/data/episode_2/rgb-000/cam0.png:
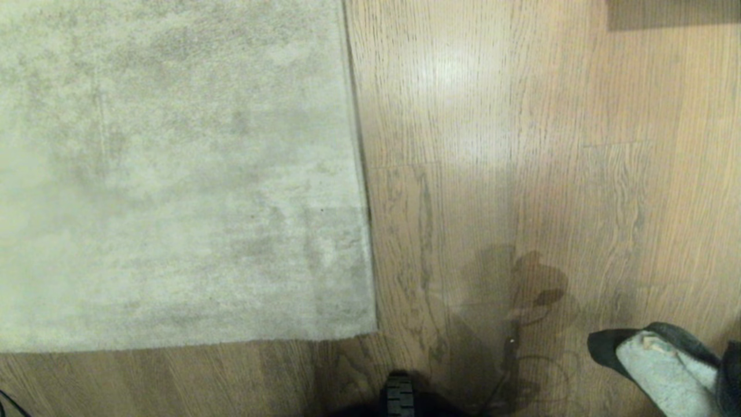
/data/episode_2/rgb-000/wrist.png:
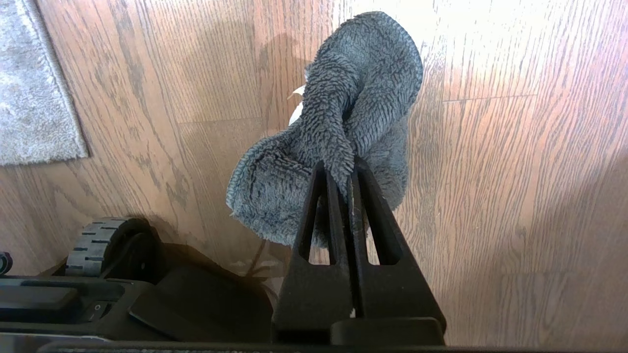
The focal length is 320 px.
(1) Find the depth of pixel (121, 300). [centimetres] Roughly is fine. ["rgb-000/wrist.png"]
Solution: Somewhere near 36 cm.
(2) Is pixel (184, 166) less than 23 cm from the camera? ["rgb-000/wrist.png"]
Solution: Nope
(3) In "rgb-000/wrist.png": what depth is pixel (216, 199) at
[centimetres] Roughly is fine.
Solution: Maybe 52 cm.
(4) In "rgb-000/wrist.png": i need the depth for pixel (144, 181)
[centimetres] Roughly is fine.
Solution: Approximately 51 cm.
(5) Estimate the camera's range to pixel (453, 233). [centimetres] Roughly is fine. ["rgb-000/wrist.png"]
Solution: Pixel (453, 233) sits about 53 cm away.
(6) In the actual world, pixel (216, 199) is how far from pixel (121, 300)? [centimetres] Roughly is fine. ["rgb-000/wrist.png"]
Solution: 20 cm
